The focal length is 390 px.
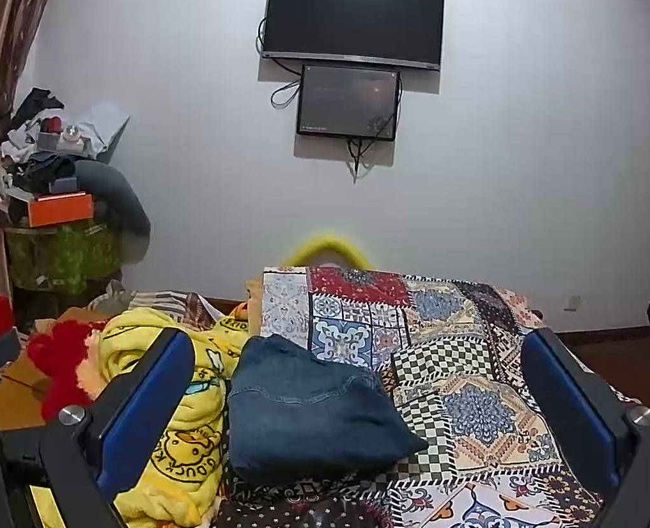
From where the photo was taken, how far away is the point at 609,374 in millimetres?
1498

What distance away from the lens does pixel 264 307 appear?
795 mm

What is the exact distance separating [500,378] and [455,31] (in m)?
1.378

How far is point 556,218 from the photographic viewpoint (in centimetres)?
159.2

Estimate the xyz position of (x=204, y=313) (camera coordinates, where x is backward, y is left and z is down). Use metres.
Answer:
(-1.059, 0.335, 0.142)

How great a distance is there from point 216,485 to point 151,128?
151.6 centimetres

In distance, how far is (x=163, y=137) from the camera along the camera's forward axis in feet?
5.043

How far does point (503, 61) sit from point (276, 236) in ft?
4.084

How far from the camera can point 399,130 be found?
1502 mm

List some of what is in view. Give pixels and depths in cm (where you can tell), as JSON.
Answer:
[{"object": "bed", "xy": [485, 448], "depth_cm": 47.3}, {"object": "dark TV", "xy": [354, 16], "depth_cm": 130.2}, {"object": "smaller screen", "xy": [349, 101], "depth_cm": 140.7}, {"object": "yellow duck-print blanket", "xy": [178, 422]}]

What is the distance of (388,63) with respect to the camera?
1357mm

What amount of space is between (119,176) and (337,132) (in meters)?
0.911

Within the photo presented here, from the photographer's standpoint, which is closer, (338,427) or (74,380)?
(338,427)

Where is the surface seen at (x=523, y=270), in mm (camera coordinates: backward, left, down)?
(-1681, -928, 49)

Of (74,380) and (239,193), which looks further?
(239,193)

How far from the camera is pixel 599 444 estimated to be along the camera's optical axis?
0.219 ft

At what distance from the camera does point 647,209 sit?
61.02 inches

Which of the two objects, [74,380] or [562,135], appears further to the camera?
[562,135]
